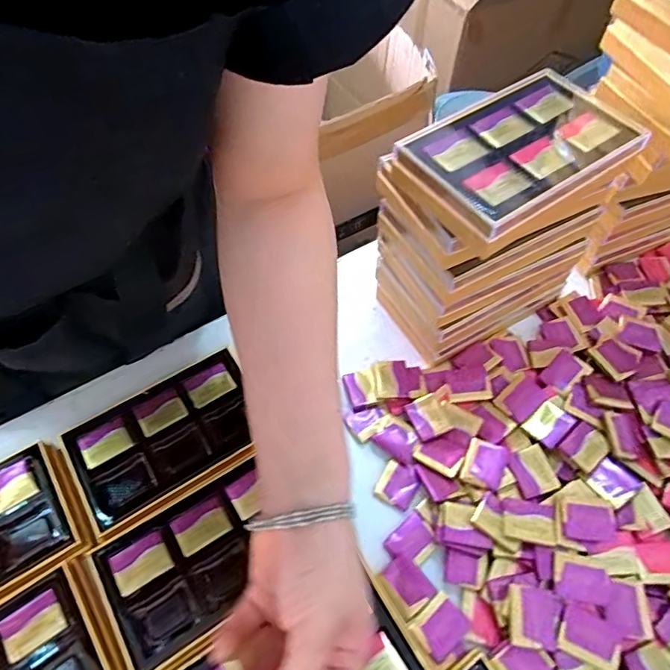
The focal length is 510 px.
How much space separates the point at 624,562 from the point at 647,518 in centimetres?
4.4

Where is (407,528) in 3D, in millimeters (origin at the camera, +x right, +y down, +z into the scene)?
(61, 161, 428)

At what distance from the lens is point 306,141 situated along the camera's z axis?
304 millimetres

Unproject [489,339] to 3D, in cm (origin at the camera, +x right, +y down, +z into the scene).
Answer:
(15.7, 0.4, 52.3)

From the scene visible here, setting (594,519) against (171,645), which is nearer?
(171,645)

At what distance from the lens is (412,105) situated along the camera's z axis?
83.7cm

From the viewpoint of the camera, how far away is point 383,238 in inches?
19.06

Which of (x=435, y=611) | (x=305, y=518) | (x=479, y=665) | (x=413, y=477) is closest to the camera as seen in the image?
(x=305, y=518)

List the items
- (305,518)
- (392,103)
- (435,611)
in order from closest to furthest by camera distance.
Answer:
(305,518) < (435,611) < (392,103)

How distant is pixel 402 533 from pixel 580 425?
0.182 m

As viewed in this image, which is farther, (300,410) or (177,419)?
(177,419)

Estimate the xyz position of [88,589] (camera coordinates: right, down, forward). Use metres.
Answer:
(-0.183, 0.189, 0.381)

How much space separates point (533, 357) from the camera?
50.3 cm

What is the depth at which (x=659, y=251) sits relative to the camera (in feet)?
1.957

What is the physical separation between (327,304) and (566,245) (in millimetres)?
301

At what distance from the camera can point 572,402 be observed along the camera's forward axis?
0.465 meters

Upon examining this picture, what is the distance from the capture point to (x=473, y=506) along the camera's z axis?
42.4cm

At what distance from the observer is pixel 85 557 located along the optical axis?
39.2 cm

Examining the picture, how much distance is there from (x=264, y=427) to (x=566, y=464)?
0.926 ft

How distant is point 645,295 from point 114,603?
1.886 feet

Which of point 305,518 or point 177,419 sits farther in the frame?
point 177,419

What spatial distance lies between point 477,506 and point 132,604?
0.275 meters

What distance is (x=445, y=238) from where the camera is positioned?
0.387 meters
